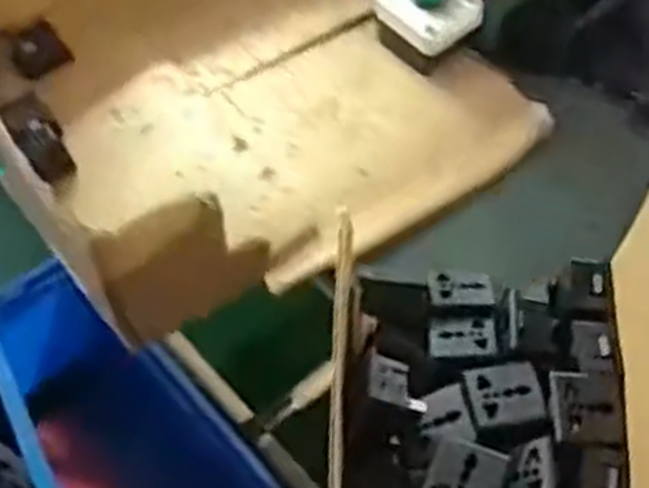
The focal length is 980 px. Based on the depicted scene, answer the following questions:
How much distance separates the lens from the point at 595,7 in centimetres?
85.2

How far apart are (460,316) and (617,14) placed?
40.0 centimetres

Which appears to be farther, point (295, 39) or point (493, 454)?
point (295, 39)

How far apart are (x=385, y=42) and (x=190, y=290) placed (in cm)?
29.6

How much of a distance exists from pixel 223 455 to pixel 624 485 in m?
0.659

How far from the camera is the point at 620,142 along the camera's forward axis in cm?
80.9

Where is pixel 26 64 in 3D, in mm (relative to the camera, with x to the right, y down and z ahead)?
(-241, -146, 810)

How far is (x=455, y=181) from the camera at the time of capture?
2.573 ft

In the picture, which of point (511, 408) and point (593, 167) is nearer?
point (511, 408)

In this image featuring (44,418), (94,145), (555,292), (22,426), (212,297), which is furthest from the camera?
(44,418)

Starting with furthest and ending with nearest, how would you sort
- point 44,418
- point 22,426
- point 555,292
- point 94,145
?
1. point 44,418
2. point 22,426
3. point 94,145
4. point 555,292

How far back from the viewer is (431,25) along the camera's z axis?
80.8 centimetres

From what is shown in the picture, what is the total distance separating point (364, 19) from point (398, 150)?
0.481 feet

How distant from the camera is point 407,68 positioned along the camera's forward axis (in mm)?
837

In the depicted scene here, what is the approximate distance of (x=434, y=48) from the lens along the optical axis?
80.8 centimetres

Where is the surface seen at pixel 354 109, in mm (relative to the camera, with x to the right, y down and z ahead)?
(25, -112, 813)

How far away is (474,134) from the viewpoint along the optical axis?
803mm

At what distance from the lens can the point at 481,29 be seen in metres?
0.846

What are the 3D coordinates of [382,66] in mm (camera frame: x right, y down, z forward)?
(50, -152, 836)

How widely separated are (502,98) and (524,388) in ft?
1.129

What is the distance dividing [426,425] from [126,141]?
0.372 metres

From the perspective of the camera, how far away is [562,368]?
54.4 centimetres

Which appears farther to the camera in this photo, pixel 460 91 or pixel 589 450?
pixel 460 91
